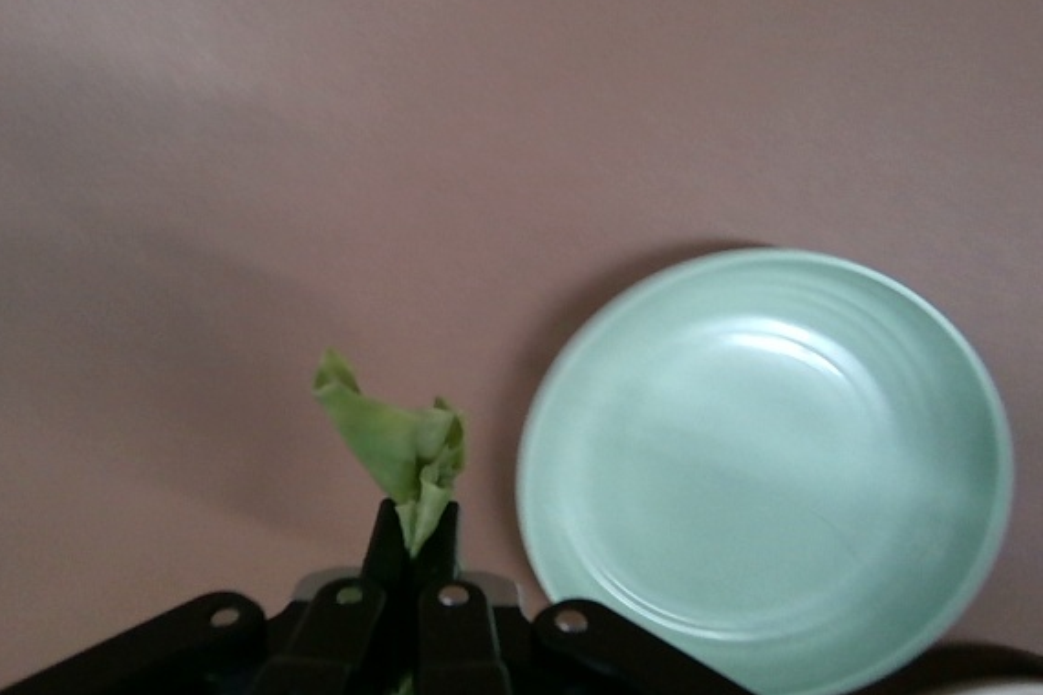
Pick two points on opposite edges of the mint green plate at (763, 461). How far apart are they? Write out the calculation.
Physical size ≈ 19.6 cm
Edges: (556, 361), (991, 564)
Size in the image = √((991 - 556)² + (564 - 361)²) = 480 px
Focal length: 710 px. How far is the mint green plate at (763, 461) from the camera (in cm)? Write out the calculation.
Distance from the camera = focal length × physical size / size in the image = 710 × 19.6 / 480 = 29.0 cm
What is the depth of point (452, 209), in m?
0.305
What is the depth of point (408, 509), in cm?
13.2
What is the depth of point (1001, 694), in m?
0.314
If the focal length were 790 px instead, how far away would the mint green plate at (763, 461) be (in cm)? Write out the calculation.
Distance from the camera = focal length × physical size / size in the image = 790 × 19.6 / 480 = 32.3 cm
